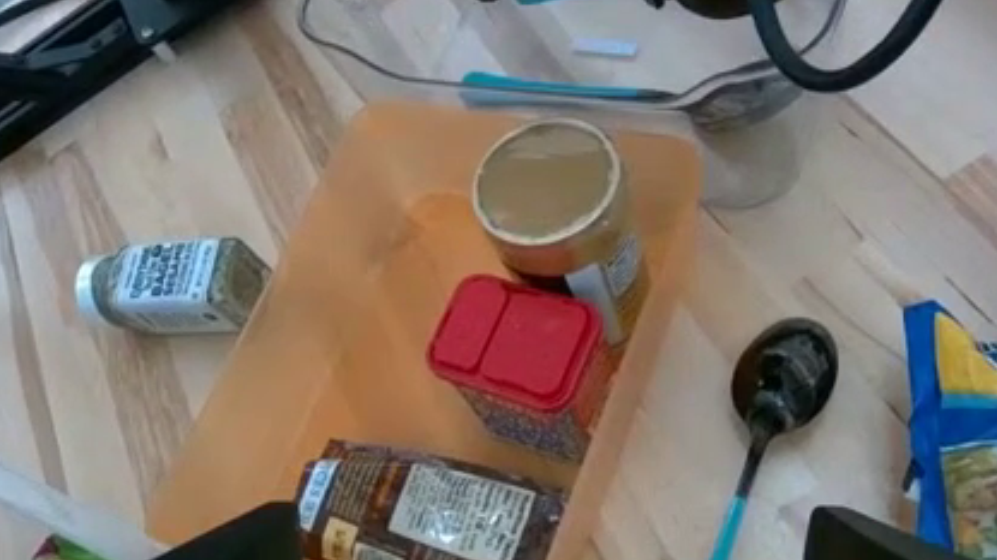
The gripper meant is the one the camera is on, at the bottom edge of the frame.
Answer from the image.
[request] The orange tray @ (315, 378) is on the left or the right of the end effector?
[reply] left
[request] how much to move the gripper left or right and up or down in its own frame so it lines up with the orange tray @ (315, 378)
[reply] left 102 mm / down 83 mm
